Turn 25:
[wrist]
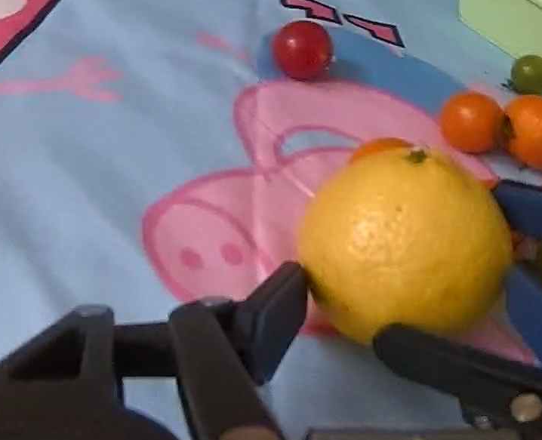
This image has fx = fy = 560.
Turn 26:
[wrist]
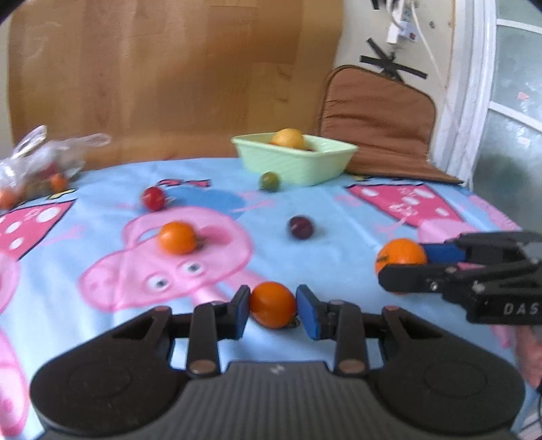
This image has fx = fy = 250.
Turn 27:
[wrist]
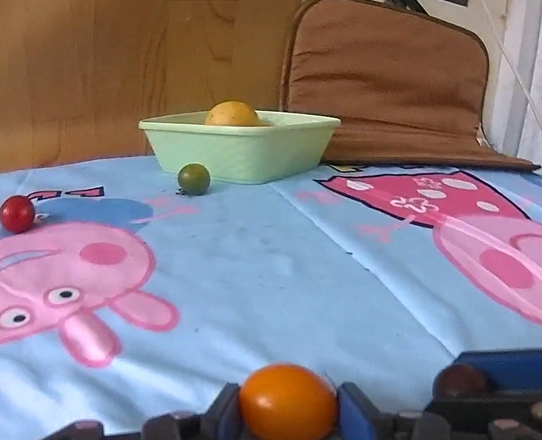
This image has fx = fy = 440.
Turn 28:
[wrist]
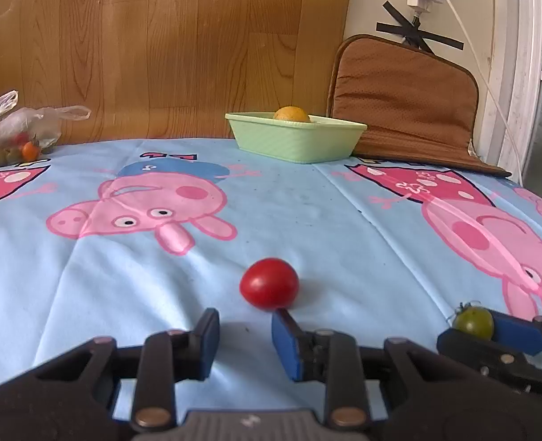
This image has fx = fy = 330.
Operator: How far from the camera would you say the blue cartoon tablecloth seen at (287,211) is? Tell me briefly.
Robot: The camera is 288 mm from the blue cartoon tablecloth seen at (287,211).
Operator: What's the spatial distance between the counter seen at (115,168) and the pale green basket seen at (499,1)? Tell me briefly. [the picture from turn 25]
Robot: roughly 287 mm
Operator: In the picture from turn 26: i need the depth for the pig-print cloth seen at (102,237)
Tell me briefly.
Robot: The camera is 214 mm from the pig-print cloth seen at (102,237).
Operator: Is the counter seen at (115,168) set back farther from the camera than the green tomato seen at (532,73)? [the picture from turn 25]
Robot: No
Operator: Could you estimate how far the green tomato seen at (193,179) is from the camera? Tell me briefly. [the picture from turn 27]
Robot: Looks like 366 mm.
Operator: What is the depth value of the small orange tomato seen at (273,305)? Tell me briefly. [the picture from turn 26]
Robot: Close to 140 mm.
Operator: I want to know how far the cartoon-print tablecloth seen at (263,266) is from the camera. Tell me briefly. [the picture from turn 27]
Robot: The depth is 259 mm.
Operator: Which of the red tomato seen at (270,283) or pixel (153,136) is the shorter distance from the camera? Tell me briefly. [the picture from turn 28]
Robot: That would be the red tomato seen at (270,283).
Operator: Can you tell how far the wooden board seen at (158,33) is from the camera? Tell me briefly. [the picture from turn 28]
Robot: Roughly 493 mm from the viewpoint.
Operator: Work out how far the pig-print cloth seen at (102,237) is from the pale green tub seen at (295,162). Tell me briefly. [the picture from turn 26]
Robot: Roughly 258 mm.
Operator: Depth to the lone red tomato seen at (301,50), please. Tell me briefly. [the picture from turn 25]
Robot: It's about 260 mm away.
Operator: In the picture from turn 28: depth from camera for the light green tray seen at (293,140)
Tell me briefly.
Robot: 409 mm.
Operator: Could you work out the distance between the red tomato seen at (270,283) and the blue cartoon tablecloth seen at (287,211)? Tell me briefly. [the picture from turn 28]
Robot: I get 128 mm.
